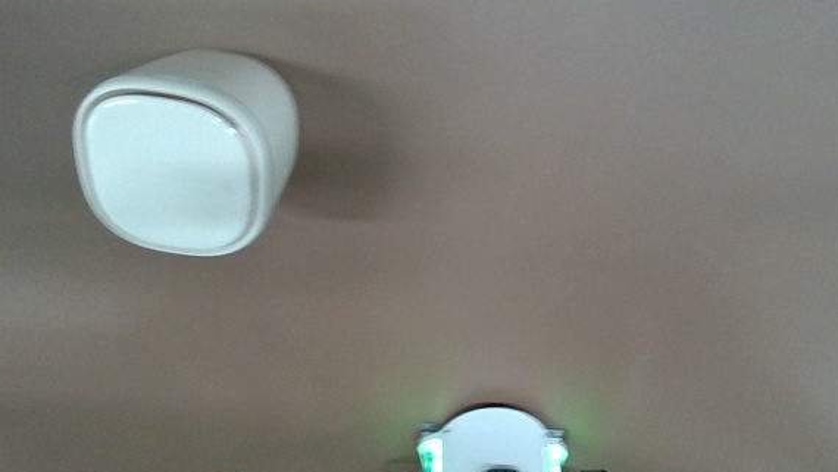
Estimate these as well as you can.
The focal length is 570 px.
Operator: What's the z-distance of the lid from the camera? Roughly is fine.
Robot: Approximately 0.40 m
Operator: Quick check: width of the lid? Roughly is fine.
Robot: Approximately 0.13 m
